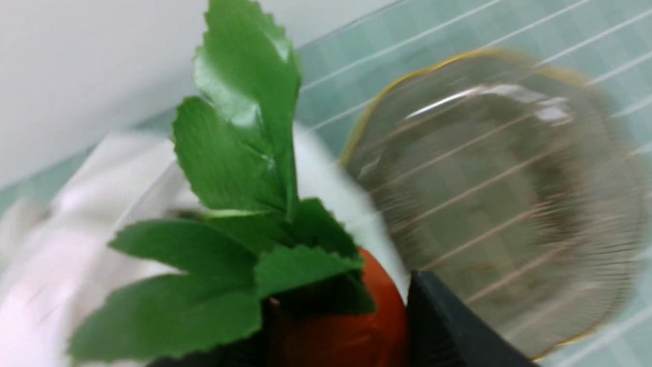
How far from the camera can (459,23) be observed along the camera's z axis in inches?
19.31

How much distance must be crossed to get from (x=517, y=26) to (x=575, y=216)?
20.8 cm

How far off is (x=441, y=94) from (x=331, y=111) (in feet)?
0.337

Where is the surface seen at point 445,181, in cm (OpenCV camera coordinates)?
(10.9, -0.2, 42.6)

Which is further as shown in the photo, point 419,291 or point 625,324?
point 625,324

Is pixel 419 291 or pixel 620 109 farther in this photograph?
pixel 620 109

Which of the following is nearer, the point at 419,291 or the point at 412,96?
the point at 419,291

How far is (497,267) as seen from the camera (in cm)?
39.9

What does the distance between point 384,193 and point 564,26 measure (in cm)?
27.3

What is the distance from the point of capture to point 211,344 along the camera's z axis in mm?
80

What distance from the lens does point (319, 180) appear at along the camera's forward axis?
1.048ft

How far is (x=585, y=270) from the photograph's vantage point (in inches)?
15.83

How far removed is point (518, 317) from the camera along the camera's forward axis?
1.260 ft

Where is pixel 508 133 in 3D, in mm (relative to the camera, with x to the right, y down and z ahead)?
(173, -48, 444)

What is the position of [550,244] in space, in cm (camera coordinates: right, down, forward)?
(19.7, 5.4, 40.8)

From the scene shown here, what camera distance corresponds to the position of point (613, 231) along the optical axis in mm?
415

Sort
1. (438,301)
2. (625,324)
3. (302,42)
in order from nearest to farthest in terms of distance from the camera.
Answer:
(438,301), (625,324), (302,42)

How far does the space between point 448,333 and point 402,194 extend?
0.337m

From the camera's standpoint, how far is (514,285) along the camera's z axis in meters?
0.394

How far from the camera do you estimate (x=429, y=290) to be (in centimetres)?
10.2

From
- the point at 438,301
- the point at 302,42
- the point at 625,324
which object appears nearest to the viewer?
the point at 438,301

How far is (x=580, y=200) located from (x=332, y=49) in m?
0.275
